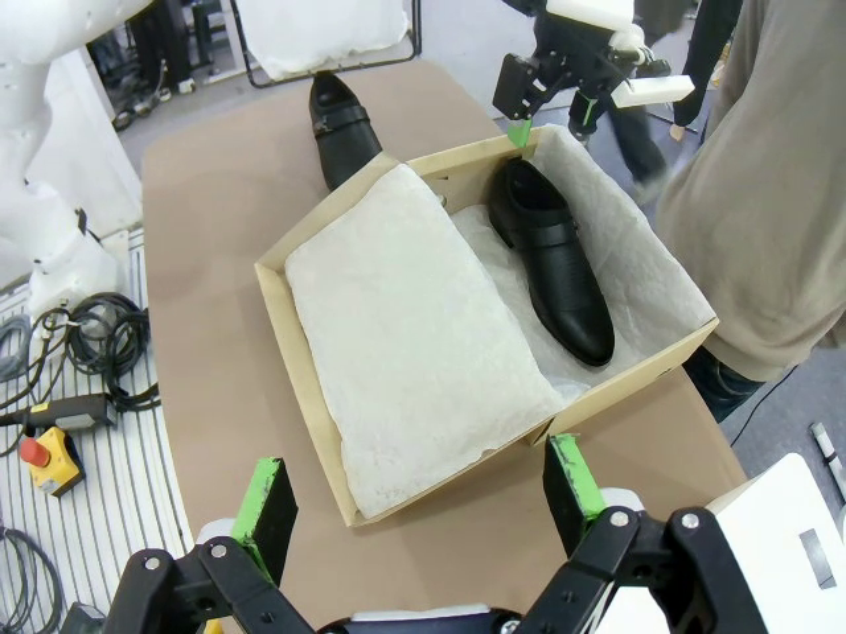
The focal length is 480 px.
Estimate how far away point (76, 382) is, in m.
0.652
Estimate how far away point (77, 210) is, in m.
0.639
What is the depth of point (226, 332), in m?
0.557
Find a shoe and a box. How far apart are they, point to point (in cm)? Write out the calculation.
Shoe: at (530, 214), depth ~ 53.1 cm
Box: at (456, 175), depth ~ 57.0 cm
Offset across the image ~ 10.1 cm
Depth offset = 57.0 - 53.1 = 3.9 cm
Total distance = sqrt(offset across the image**2 + depth offset**2) = sqrt(10.1**2 + 3.9**2) = 10.8 cm
